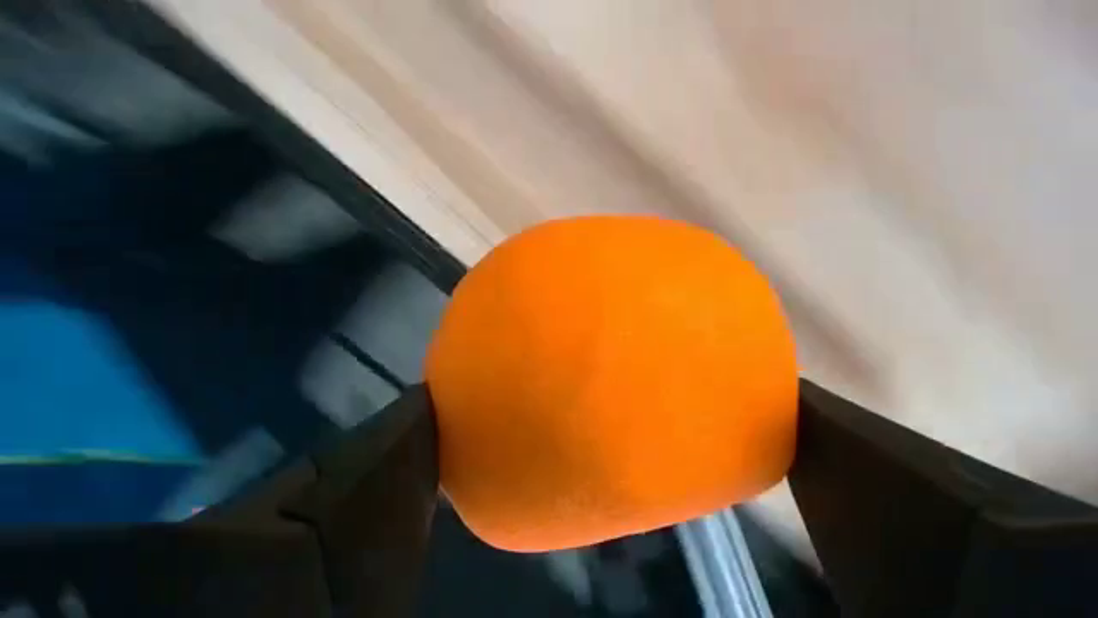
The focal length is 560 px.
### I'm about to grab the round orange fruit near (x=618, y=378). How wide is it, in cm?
6.2 cm.

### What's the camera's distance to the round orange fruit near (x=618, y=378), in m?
0.086 m.

